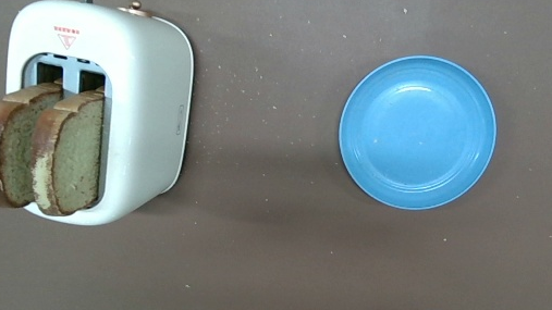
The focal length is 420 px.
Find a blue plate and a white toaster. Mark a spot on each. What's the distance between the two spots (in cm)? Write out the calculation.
Blue plate: pixel (417, 132), depth ≈ 55.3 cm
White toaster: pixel (148, 87), depth ≈ 42.5 cm
Offset across the image ≈ 30.2 cm
Depth offset = 55.3 - 42.5 = 12.8 cm
Straight-line distance = √(offset across the image² + depth offset²) = √(30.2² + 12.8²) = 32.8 cm
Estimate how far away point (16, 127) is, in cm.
35.6
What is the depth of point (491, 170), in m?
0.57
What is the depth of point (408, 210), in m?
0.58
